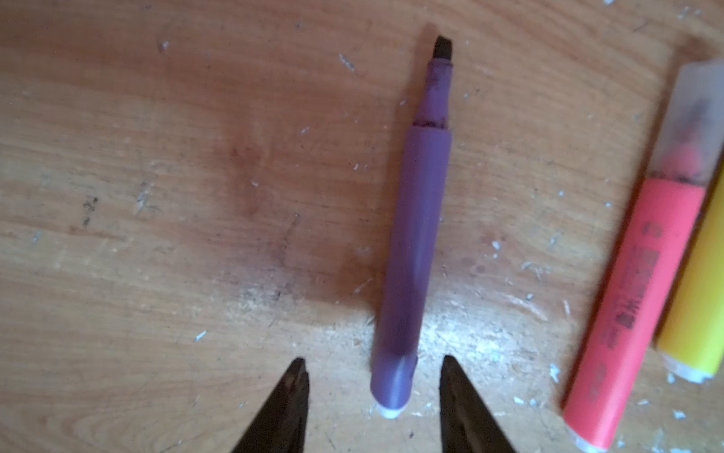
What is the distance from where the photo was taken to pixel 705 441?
13.5cm

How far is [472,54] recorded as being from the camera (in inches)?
3.85

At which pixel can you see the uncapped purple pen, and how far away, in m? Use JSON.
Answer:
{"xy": [415, 240], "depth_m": 0.101}

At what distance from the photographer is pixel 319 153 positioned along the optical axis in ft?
0.351

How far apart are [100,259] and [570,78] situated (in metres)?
0.181

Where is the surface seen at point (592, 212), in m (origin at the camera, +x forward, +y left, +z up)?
(0.111, -0.085, 0.005)

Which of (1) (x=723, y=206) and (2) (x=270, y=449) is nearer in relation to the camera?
(2) (x=270, y=449)

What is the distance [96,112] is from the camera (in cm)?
10.5

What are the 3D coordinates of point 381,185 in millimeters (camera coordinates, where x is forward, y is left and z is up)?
(109, -7, 14)

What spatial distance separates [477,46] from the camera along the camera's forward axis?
9.7cm

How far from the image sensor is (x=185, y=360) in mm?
128

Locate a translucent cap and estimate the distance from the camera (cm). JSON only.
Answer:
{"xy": [701, 118], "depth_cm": 9.2}

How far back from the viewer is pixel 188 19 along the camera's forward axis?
0.318ft

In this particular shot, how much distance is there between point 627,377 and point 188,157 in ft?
0.572

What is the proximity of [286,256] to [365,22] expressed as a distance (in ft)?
0.268

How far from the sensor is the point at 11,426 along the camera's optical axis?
0.450 ft

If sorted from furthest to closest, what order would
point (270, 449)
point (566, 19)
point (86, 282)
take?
point (86, 282)
point (566, 19)
point (270, 449)

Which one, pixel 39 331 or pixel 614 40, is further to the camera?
pixel 39 331
